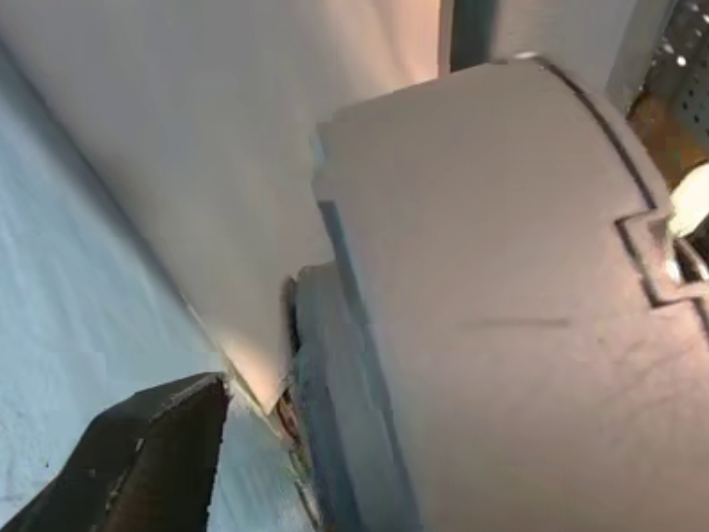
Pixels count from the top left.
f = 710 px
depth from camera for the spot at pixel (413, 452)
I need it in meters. About 0.064 m from the camera.
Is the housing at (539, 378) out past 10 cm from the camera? no
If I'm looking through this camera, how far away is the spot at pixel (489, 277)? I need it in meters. Depth: 0.069 m.
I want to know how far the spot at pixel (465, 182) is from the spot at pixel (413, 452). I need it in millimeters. Approximately 29 mm.
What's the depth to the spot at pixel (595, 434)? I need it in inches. 2.5 in, roughly.
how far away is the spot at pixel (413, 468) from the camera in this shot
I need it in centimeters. I'd say 6.4 cm.
